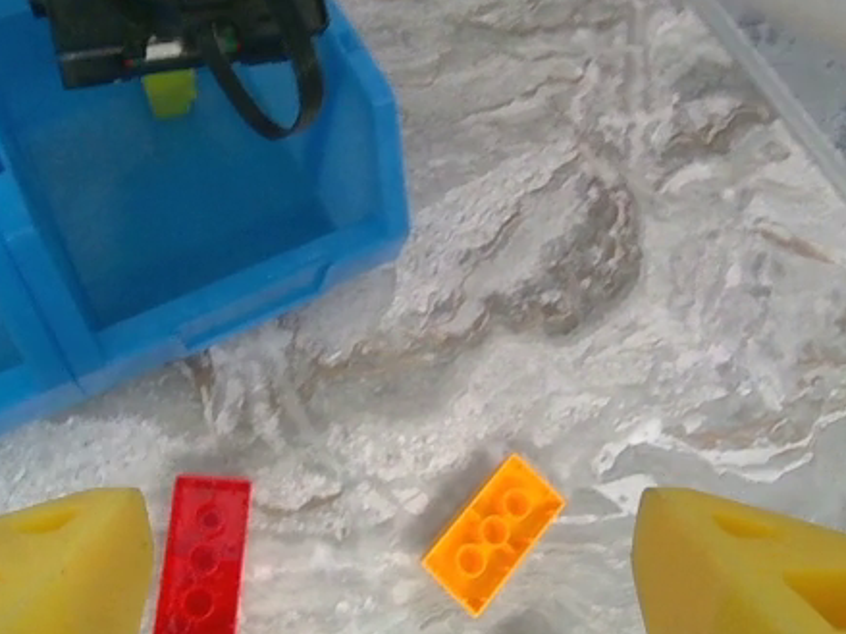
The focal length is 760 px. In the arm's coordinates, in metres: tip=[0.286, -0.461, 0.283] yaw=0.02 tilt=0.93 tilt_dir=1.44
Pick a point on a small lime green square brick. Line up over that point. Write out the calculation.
Small lime green square brick: pixel (168, 89)
Going straight down, the gripper lands at: (274, 601)
Gap right in the picture ≈ -0.070 m
Gap up in the picture ≈ 0.234 m
Picture right, in the arm's axes = (cos(yaw), sin(yaw)) = (cos(0.02), sin(0.02)) = (1.000, 0.020)
Picture up, in the arm's axes = (-sin(yaw), cos(yaw)) = (-0.020, 1.000)
Move = gap right × picture right + gap up × picture up = -0.070 × (1.000, 0.020) + 0.234 × (-0.020, 1.000) = (-0.075, 0.233) m
New position = tip + move = (0.286, -0.461) + (-0.075, 0.233) = (0.211, -0.228) m
Length of the move = √((-0.075)² + 0.233²) = 0.245 m
Lined up before the move (within 0.02 m)? 0.245 ≥ 0.02, so no
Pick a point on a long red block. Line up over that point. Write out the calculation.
Long red block: pixel (207, 538)
Going straight down, the gripper lands at: (274, 601)
Gap right in the picture ≈ -0.030 m
Gap up in the picture ≈ 0.022 m
Picture right, in the arm's axes = (cos(yaw), sin(yaw)) = (cos(0.02), sin(0.02)) = (1.000, 0.020)
Picture up, in the arm's axes = (-sin(yaw), cos(yaw)) = (-0.020, 1.000)
Move = gap right × picture right + gap up × picture up = -0.030 × (1.000, 0.020) + 0.022 × (-0.020, 1.000) = (-0.030, 0.021) m
New position = tip + move = (0.286, -0.461) + (-0.030, 0.021) = (0.256, -0.440) m
Length of the move = √((-0.030)² + 0.021²) = 0.037 m
Lined up before the move (within 0.02 m)? 0.037 ≥ 0.02, so no
